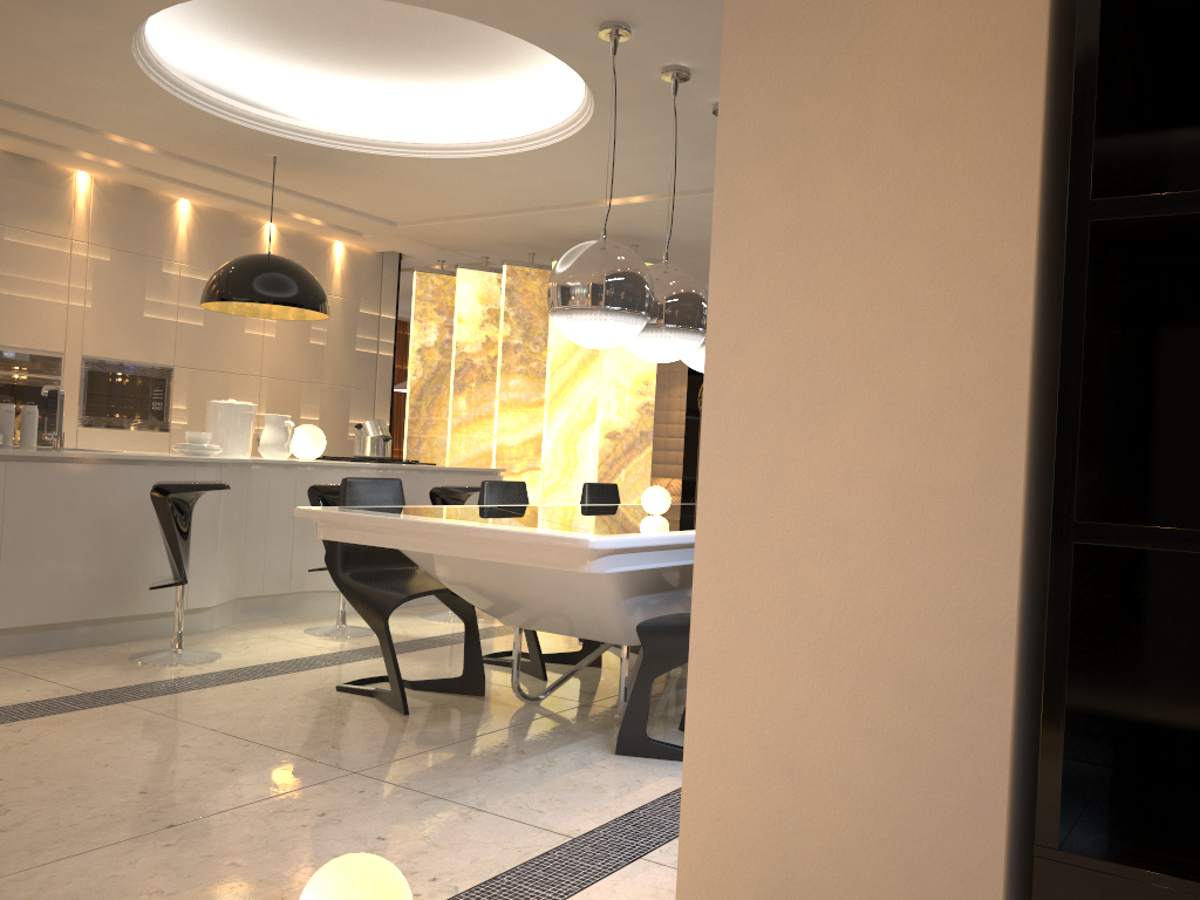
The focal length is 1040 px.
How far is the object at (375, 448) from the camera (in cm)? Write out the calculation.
Edges: (354, 446), (391, 447)
Real size ≈ 25.2 cm
Apparent size = sqrt((391 - 354)^2 + (447 - 446)^2) = 37 px
Distance = focal length * real size / apparent size = 1040 * 25.2 / 37 = 708.3 cm
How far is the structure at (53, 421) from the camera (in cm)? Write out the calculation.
Edges: (52, 385), (51, 448)
Real size ≈ 30.2 cm
Apparent size = sqrt((52 - 51)^2 + (448 - 385)^2) = 63 px
Distance = focal length * real size / apparent size = 1040 * 30.2 / 63 = 498.5 cm
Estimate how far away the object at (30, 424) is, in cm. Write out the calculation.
Edges: (30, 403), (27, 450)
Real size ≈ 21.6 cm
Apparent size = sqrt((30 - 27)^2 + (450 - 403)^2) = 47 px
Distance = focal length * real size / apparent size = 1040 * 21.6 / 47 = 478.0 cm
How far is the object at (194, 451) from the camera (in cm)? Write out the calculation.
Edges: (172, 450), (222, 451)
Real size ≈ 27.0 cm
Apparent size = sqrt((222 - 172)^2 + (451 - 450)^2) = 50 px
Distance = focal length * real size / apparent size = 1040 * 27.0 / 50 = 561.6 cm
